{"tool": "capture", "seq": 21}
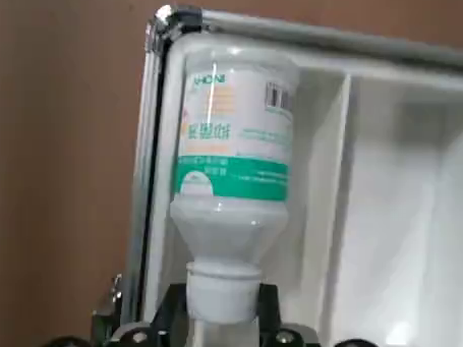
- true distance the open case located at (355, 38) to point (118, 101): 0.163 m.
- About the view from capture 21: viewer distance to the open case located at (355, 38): 0.151 m.
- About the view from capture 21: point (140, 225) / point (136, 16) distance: 0.163 m.
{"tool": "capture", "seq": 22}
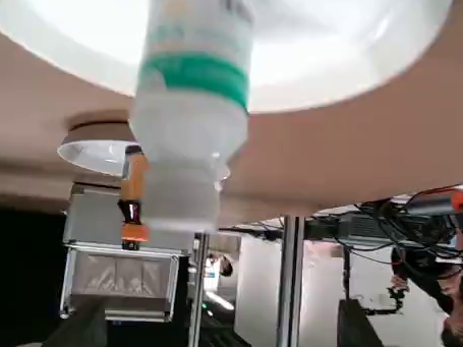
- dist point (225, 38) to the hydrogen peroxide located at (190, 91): 0.026 m.
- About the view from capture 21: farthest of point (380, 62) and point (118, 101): Point (118, 101).
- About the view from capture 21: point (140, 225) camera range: 0.152 m.
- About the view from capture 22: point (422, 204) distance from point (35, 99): 0.548 m.
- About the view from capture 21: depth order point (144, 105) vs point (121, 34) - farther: Point (121, 34).
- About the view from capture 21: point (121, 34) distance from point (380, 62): 0.172 m.
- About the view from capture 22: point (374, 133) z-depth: 0.330 m.
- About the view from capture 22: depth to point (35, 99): 0.324 m.
